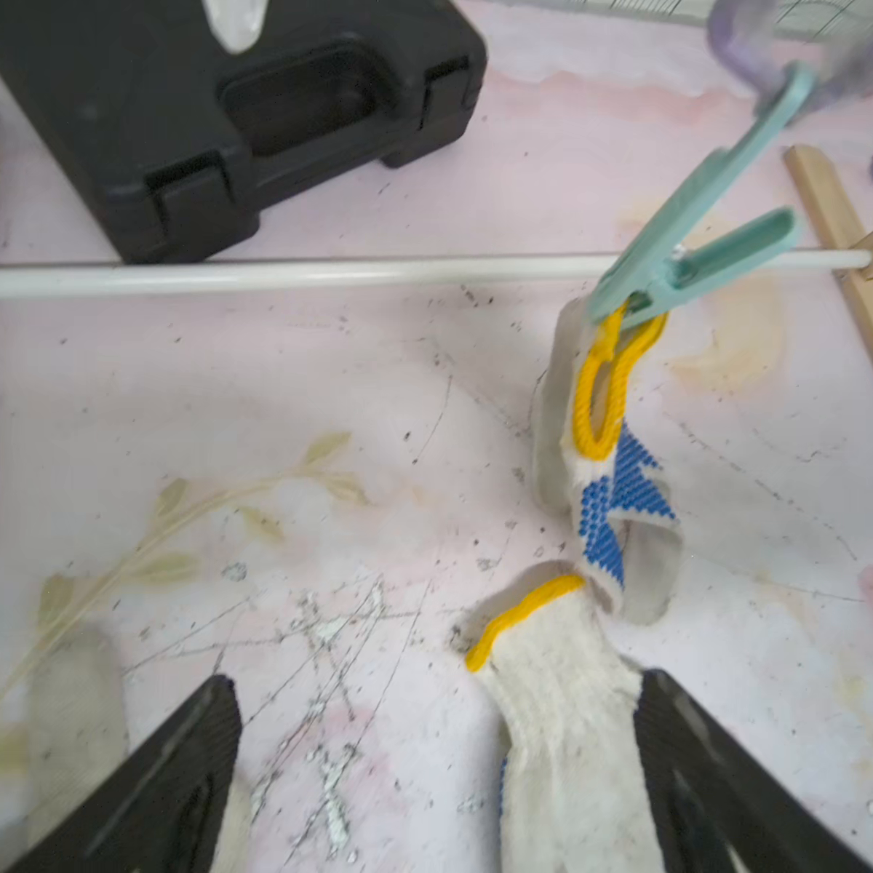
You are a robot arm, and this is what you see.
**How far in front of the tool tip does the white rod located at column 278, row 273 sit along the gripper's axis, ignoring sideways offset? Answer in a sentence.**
The fingertips would draw even with the white rod located at column 278, row 273 after a forward move of 7.7 inches.

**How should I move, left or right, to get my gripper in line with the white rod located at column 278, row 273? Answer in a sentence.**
To reach the white rod located at column 278, row 273, the hand has to go left.

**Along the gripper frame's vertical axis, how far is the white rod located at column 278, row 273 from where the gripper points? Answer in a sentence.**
Relative to where the jaws point in the wrist view, the white rod located at column 278, row 273 is 1.5 inches up.

